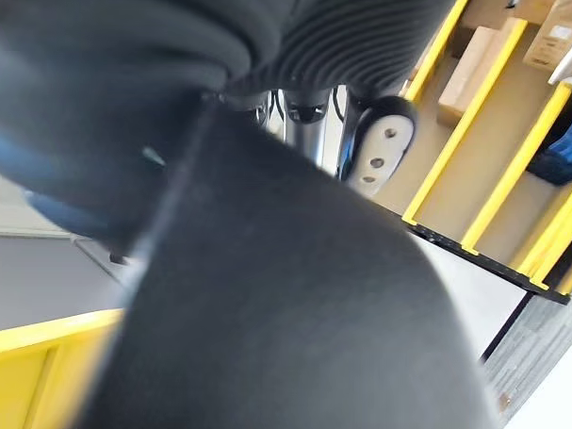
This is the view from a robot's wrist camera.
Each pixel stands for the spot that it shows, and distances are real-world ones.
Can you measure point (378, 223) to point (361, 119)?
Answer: approx. 0.034 m
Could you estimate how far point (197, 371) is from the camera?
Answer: approx. 0.039 m
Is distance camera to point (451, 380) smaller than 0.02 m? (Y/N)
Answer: N
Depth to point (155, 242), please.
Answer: approx. 0.048 m
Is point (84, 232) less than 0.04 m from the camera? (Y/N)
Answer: N
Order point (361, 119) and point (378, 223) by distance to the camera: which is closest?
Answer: point (378, 223)
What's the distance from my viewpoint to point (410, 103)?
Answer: approx. 0.075 m
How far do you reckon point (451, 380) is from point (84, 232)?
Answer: approx. 0.076 m
